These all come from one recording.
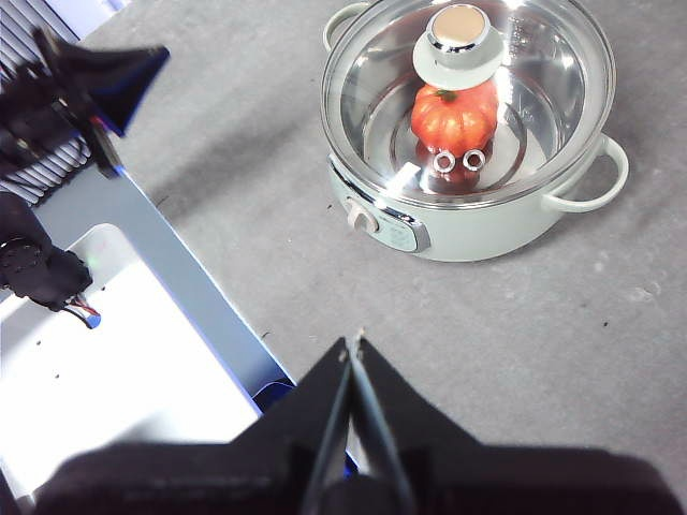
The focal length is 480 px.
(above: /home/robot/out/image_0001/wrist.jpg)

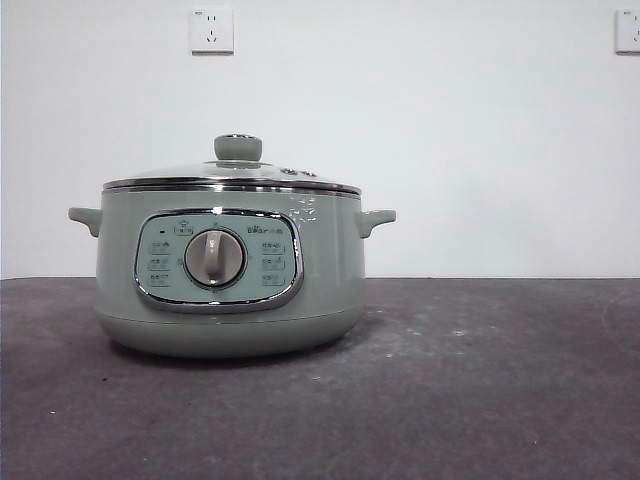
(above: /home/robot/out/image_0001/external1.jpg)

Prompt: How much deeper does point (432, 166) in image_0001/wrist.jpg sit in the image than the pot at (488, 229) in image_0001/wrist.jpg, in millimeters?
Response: 94 millimeters

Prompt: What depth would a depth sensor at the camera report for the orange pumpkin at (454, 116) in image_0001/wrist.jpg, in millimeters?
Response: 425 millimeters

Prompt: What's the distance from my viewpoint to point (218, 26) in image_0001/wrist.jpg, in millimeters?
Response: 681 millimeters

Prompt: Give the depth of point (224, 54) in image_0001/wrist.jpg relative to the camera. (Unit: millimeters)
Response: 660 millimeters

